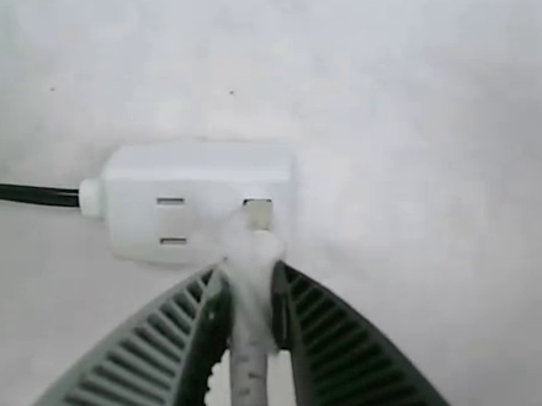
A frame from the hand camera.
**Question:** Estimate the distance between the camera and the white two-prong plug at (249,310). (Unit: cm)
**Answer:** 13.1

**Question:** Estimate the distance between the camera and the white outlet socket at (186,210). (Unit: cm)
**Answer:** 13.7

**Question:** Estimate the distance between the camera and the point at (191,342). (Unit: cm)
**Answer:** 10.6

**Question:** Estimate the distance between the camera and the point at (495,7). (Unit: cm)
**Answer:** 11.3

**Question:** Estimate the distance between the camera and the point at (425,292). (Unit: cm)
**Answer:** 15.8

**Question:** Estimate the distance between the camera and the point at (57,48). (Unit: cm)
**Answer:** 11.6

